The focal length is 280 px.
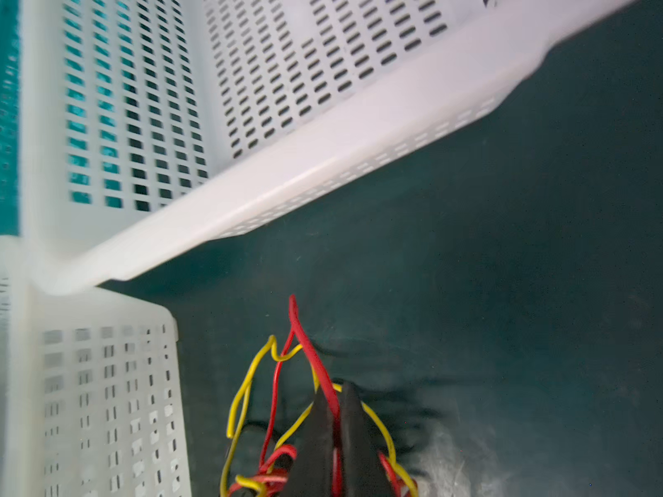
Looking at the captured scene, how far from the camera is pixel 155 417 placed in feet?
0.612

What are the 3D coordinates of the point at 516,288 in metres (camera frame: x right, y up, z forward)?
(0.092, -0.019, 0.138)

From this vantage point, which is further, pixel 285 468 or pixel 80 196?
pixel 80 196

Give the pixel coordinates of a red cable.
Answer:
[303,340]

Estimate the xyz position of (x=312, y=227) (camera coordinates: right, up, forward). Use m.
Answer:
(-0.013, 0.014, 0.191)

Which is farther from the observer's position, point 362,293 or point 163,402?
point 163,402

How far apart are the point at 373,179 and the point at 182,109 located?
158 mm

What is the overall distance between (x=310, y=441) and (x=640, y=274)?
0.153m

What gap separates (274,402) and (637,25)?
276 millimetres

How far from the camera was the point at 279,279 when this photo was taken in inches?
7.74

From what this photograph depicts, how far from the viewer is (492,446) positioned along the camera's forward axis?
13.6 centimetres

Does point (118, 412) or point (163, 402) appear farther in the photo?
point (163, 402)

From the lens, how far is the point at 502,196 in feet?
0.476

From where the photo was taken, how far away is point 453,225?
0.503 ft

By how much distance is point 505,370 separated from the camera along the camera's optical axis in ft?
0.449

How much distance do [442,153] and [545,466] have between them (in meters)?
0.152

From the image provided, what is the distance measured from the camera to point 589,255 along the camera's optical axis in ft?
0.419

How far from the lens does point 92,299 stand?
6.47 inches
